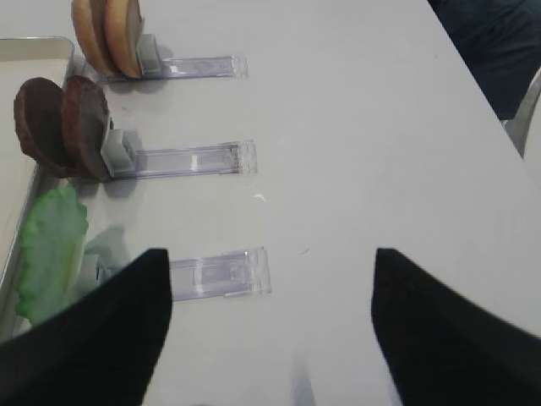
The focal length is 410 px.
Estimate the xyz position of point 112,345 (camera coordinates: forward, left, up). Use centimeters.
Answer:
(8.0, 3.1, -3.0)

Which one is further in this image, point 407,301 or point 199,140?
point 199,140

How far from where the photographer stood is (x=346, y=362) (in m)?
0.285

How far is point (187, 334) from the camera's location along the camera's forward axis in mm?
288

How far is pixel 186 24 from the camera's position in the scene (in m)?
0.520

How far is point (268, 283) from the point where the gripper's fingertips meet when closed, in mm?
197

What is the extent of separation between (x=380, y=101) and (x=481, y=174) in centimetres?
12.9

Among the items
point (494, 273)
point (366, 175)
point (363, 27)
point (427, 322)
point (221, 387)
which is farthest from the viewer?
point (363, 27)

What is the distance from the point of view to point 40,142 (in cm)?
29.8

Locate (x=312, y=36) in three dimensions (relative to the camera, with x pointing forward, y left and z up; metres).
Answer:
(0.518, -0.049, 0.192)

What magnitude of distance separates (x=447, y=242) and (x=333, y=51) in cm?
27.4

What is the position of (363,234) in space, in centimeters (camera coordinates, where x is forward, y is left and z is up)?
(34.5, -7.6, -3.7)

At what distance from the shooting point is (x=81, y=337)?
0.072m

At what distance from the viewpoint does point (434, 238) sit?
0.348 metres

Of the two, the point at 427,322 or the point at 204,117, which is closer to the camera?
the point at 427,322

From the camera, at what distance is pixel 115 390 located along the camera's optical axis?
0.082m

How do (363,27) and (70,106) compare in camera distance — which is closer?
(70,106)

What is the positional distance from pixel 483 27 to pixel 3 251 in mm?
939

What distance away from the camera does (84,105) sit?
30.6 centimetres

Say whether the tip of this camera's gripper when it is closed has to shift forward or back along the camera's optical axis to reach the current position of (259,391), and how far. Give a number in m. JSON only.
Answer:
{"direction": "forward", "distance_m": 0.149}

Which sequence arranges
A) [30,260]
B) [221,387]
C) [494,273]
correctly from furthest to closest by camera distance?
1. [494,273]
2. [221,387]
3. [30,260]

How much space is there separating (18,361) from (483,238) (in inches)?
14.16

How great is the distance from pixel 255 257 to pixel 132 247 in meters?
0.097

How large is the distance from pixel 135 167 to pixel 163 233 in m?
0.072

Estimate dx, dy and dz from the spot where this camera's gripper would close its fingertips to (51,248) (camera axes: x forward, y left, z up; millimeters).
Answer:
(121, 129, -9)

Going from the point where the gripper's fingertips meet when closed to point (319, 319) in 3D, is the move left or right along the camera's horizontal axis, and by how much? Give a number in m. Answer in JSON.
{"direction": "right", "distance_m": 0.034}

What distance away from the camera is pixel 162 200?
0.356 metres
